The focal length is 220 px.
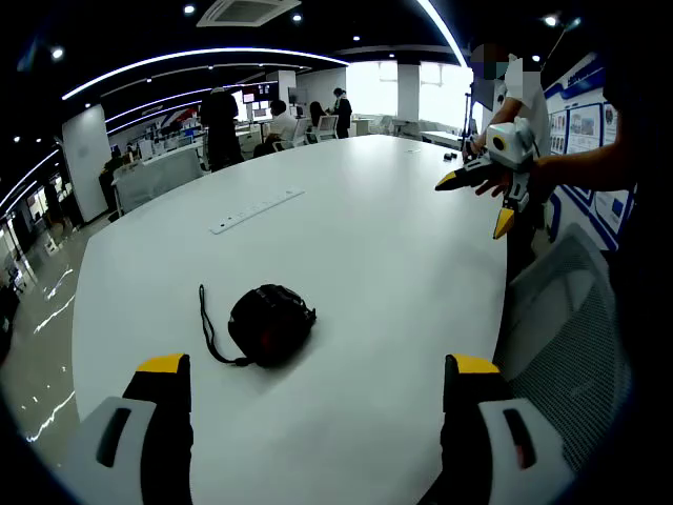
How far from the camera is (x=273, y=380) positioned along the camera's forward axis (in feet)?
0.718

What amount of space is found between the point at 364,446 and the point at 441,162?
1309 millimetres

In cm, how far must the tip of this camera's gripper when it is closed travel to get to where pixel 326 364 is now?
13.8

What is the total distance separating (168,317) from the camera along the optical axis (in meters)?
0.278

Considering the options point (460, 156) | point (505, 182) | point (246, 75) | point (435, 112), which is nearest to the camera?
point (505, 182)

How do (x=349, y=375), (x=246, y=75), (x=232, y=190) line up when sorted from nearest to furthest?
(x=349, y=375) < (x=232, y=190) < (x=246, y=75)

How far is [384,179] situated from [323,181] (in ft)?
0.718

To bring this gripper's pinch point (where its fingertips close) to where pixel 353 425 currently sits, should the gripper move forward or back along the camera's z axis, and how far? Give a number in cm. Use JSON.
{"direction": "forward", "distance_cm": 6.2}

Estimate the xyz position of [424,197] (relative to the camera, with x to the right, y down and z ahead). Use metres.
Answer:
(0.288, -0.185, 0.625)

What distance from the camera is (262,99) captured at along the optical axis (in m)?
3.334

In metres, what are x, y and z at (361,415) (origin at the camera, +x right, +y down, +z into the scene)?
(0.032, 0.163, 0.187)

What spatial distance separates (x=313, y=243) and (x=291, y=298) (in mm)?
212

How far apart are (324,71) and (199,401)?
7.539 metres

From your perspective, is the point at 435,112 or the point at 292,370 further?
the point at 435,112

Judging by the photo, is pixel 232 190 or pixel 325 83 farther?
pixel 325 83

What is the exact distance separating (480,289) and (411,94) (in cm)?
585.0

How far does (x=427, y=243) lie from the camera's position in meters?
0.426

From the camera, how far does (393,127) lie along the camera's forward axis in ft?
15.912

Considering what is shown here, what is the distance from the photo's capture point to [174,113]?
14.083 feet

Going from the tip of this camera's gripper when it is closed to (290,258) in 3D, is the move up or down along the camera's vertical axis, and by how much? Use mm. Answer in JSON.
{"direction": "up", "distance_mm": 57}

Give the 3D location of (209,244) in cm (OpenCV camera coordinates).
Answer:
(-26.5, -2.8, 43.7)

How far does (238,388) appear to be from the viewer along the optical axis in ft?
0.677

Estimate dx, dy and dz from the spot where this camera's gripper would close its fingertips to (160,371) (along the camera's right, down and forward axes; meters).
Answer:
(-0.076, -0.010, -0.051)

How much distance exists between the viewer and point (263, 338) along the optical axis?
0.203 meters

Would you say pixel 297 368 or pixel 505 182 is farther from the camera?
pixel 505 182

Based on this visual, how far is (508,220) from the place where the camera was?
257 millimetres

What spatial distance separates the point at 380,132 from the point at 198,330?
607.8cm
